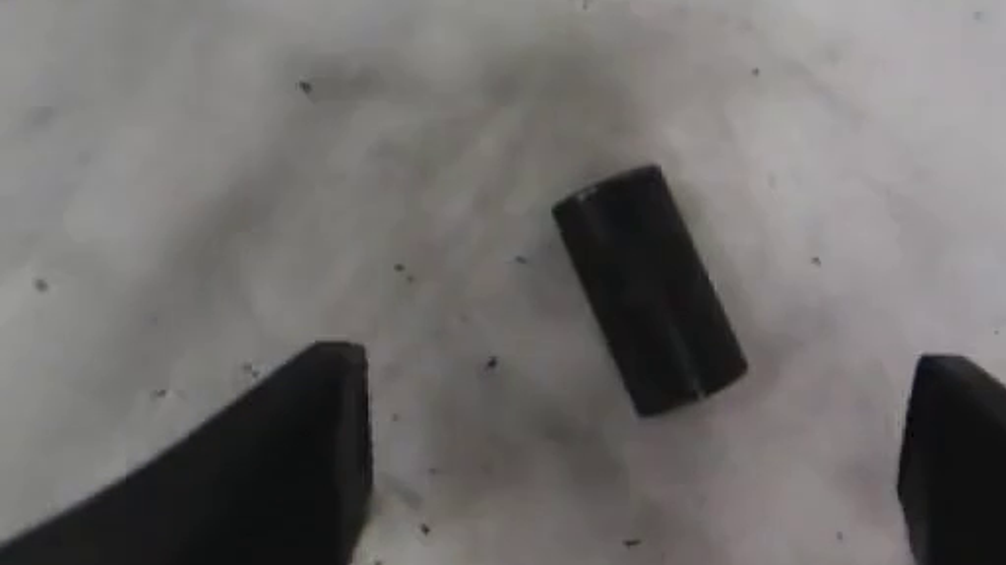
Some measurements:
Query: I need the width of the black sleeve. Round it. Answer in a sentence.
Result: That'd be about 2 cm.
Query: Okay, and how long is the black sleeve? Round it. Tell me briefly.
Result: Looks like 4 cm.
